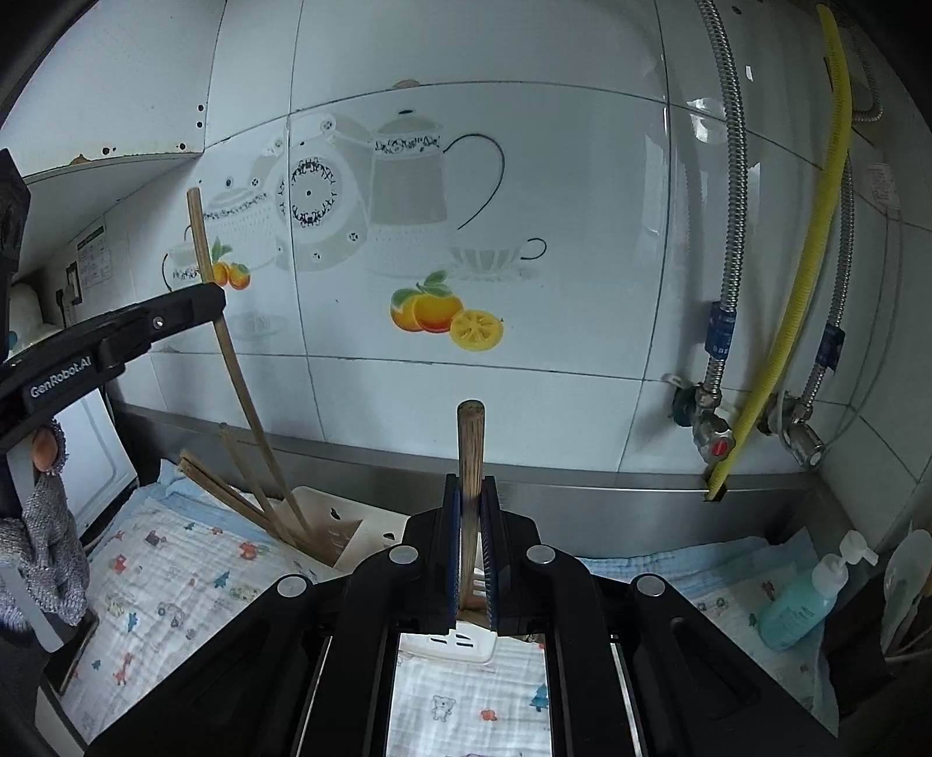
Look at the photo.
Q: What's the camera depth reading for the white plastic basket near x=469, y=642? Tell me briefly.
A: I'd estimate 0.244 m.
